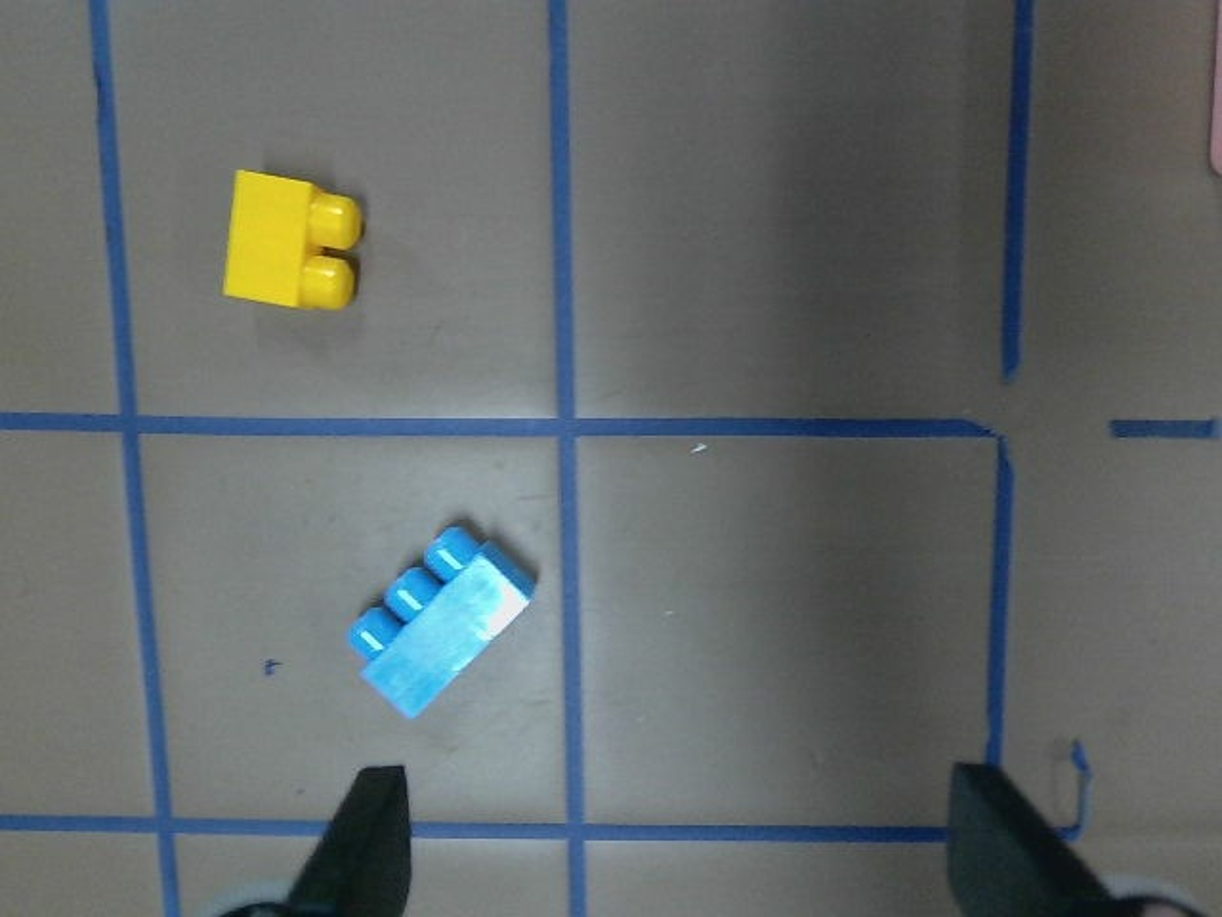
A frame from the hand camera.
Along whichever side is longest, how long is the blue brick near (485,593) in millimetres? Roughly is fine.
about 99 mm
In this image, is the blue brick near (485,593) narrower than 100 mm? Write 1 for yes and 0 for no.
1
